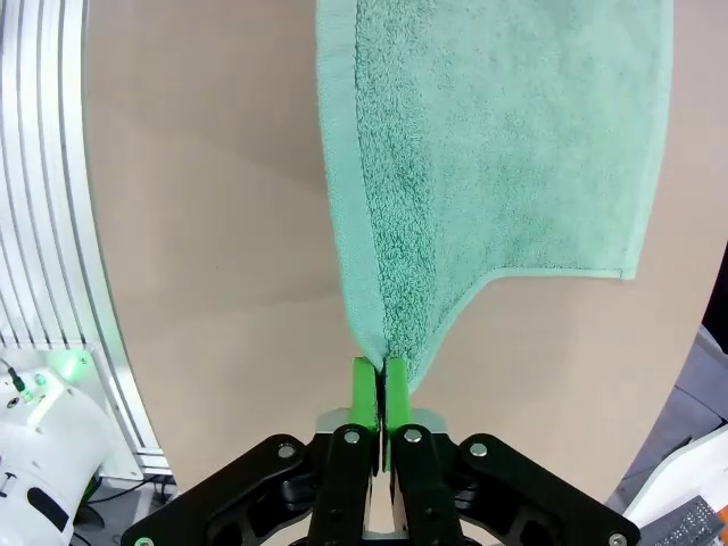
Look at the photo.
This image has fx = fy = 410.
Q1. Compare pixel x=473, y=303 with pixel x=570, y=170: which one is closer to the camera?
A1. pixel x=570, y=170

Q2. Does pixel x=102, y=147 fall at a range of less than 10 centimetres from the camera? (yes/no)
A2. no

Q3. What's the depth to pixel x=239, y=139?
A3. 23.3 centimetres

Q4. Distance from camera: which is greater, pixel x=528, y=375 or pixel x=440, y=165?
A4. pixel x=528, y=375

Q5. Need depth of pixel x=178, y=176 from the camera.
A5. 23.6 centimetres

